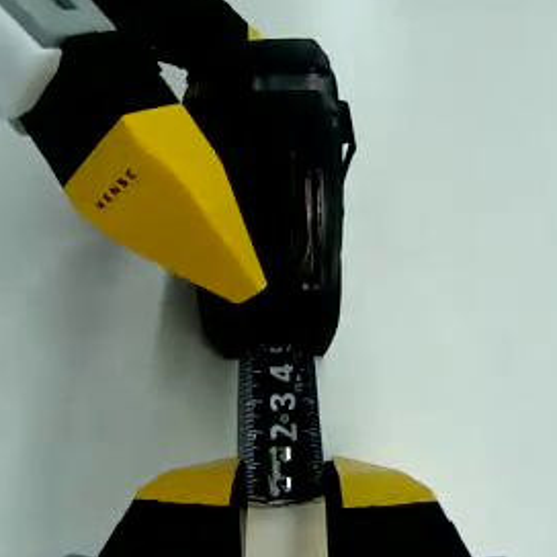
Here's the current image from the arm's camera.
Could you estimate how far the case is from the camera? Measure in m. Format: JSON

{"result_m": 0.111}

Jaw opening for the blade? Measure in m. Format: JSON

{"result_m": 0.022}

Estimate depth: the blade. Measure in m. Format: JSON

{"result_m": 0.114}

